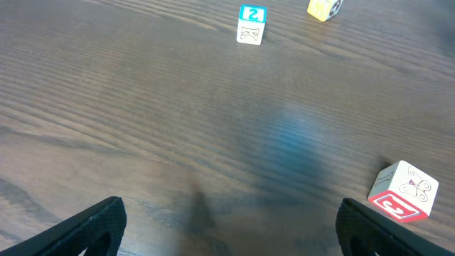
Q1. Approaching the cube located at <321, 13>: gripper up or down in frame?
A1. up

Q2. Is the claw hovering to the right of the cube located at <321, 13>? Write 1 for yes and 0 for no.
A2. 0

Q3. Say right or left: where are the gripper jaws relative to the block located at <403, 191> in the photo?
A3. left

